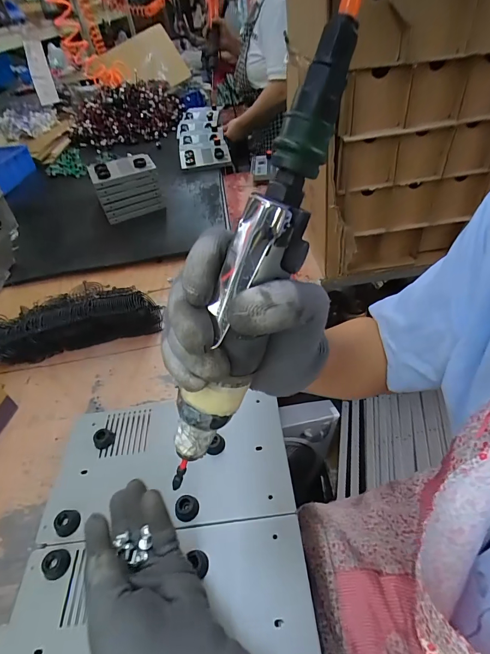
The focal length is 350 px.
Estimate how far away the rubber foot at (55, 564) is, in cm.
34.2
